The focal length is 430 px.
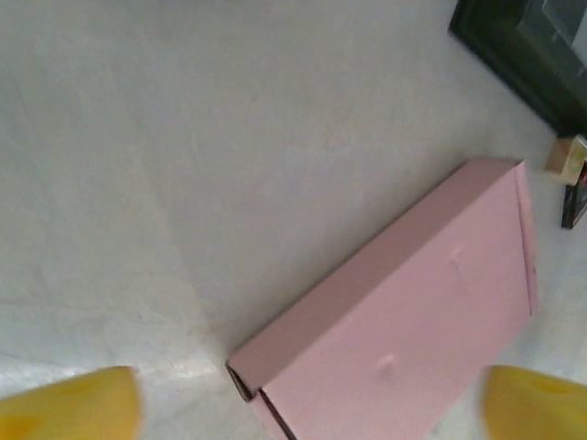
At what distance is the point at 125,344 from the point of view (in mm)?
179

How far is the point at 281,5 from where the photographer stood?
0.182 meters

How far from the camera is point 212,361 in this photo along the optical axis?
0.205 meters

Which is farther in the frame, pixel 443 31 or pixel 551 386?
pixel 443 31

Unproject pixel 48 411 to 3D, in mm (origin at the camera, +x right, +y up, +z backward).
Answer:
(-41, -32, -71)

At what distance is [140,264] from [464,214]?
0.169 m

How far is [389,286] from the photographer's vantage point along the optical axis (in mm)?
214

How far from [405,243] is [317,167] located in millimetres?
65

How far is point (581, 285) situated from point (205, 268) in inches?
16.38

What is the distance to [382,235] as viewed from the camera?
0.804 feet

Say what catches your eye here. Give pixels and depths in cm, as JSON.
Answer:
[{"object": "paper box", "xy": [409, 348], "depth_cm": 23.4}]

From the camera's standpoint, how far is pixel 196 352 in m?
0.199

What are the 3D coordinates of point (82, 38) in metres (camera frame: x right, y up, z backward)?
(-0.072, 0.062, -0.147)

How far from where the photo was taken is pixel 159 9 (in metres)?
0.158

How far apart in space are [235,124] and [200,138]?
1.7 cm

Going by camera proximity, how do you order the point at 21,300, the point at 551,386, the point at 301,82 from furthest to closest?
the point at 301,82, the point at 21,300, the point at 551,386

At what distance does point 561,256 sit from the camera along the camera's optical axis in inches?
15.21
